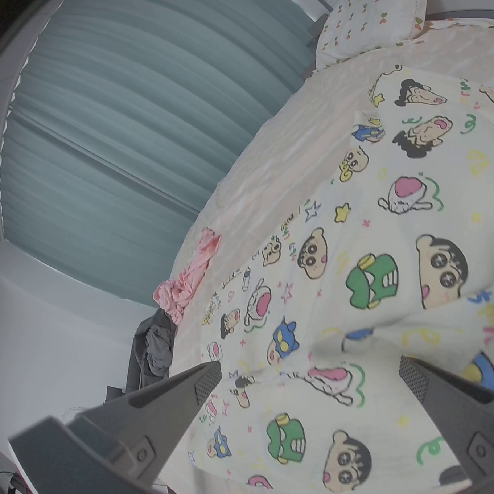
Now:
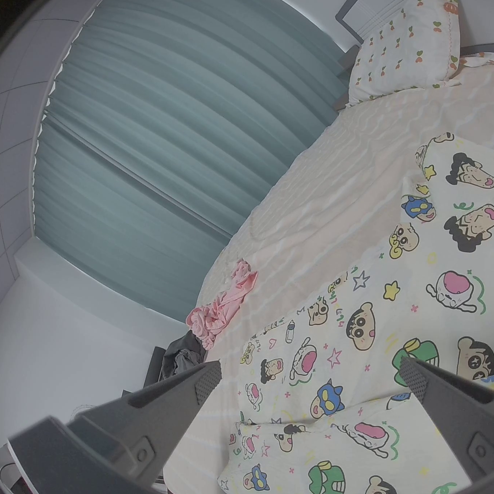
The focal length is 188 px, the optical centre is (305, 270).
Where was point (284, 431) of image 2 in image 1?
[236, 383]
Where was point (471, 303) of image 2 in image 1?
[425, 201]
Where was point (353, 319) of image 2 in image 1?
[304, 247]
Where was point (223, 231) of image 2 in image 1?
[193, 209]
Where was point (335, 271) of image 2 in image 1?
[289, 210]
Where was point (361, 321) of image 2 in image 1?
[313, 248]
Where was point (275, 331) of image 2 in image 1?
[233, 283]
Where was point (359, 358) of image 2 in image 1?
[311, 287]
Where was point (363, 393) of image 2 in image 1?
[316, 324]
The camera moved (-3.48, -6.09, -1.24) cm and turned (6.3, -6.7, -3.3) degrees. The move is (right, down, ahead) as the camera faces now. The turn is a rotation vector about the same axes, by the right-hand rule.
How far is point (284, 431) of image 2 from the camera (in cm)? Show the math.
Same point in image 1: (236, 383)
Lens distortion: too large to triangulate
Estimated depth ~ 19.5 cm
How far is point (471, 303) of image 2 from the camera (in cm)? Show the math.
Same point in image 1: (425, 201)
Lens distortion: too large to triangulate
Estimated depth ~ 12.8 cm
